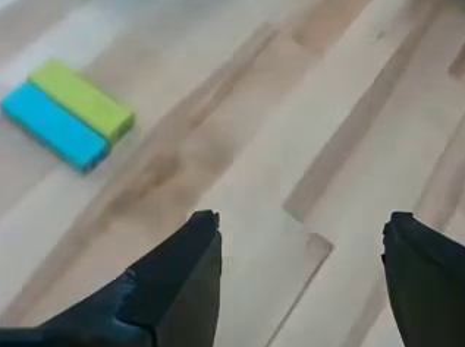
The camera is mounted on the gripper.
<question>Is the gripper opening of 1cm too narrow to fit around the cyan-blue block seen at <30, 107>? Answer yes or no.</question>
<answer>Yes</answer>
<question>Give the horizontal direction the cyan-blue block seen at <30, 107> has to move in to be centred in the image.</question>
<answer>right</answer>
